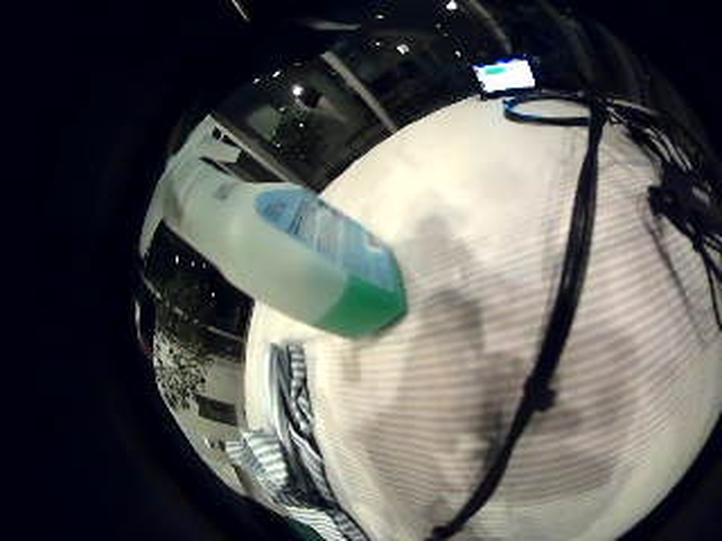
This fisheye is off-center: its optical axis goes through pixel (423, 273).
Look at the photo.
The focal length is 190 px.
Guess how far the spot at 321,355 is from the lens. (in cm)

~17.1 cm

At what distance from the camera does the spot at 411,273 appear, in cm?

~15.4 cm

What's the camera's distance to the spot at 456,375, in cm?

~10.1 cm

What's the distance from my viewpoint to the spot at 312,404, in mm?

~150 mm

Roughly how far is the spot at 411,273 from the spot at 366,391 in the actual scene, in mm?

~106 mm

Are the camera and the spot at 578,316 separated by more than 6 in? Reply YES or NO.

NO

